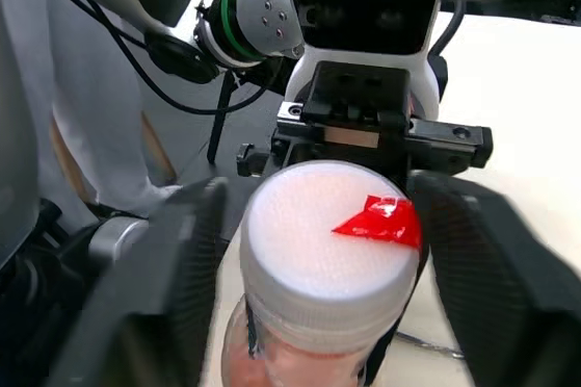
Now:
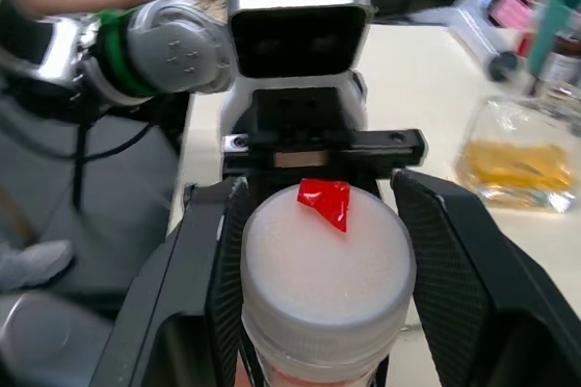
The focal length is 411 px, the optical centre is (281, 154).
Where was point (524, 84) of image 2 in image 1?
out of view
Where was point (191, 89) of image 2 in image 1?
[293, 62]
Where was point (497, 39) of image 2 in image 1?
out of view
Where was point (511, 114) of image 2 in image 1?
out of view
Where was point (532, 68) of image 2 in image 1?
out of view
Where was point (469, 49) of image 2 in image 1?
out of view
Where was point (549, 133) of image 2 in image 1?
out of view
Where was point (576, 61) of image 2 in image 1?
out of view
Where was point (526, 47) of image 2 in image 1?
out of view
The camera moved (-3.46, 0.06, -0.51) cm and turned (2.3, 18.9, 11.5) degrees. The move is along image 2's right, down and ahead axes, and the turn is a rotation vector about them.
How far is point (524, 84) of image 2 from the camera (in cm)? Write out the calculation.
Same point in image 1: out of view, so can't triangulate
Estimated depth ≈ 53.0 cm
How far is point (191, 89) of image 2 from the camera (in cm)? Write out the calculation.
Same point in image 1: (293, 62)
Lens distortion: small
With the camera's turn undone = (293, 62) rotated by (-2.3, -18.9, -11.5) degrees = (137, 88)
Disparity in x = 137 - 191 = -54 px
Pixels from centre = 137 - 281 = -144 px
Depth = (focal length * move right - pixels from centre * move ahead) / disparity = (411 * (-3.46) - (-144) * (-0.51)) / (-54) = (-1422.06 - 73.44) / (-54) = -1495.5 / (-54) = 27.7 cm
